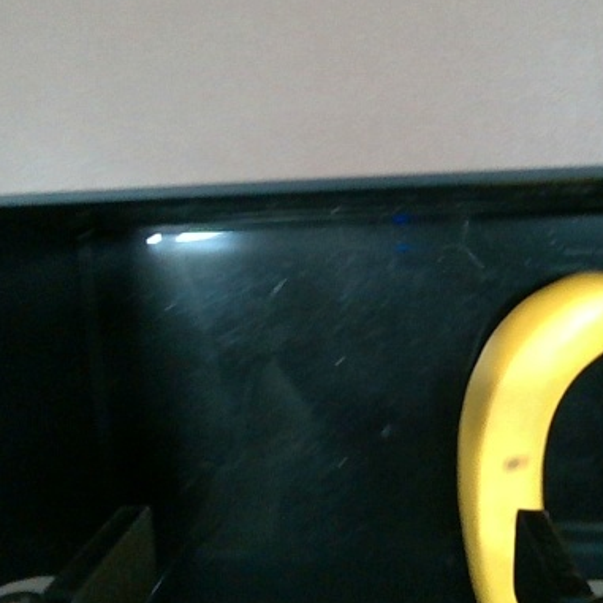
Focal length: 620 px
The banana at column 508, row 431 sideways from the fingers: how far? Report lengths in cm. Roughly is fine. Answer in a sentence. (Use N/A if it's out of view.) Compared with the fingertips, the banana at column 508, row 431 sits off to the side by 7 centimetres right.
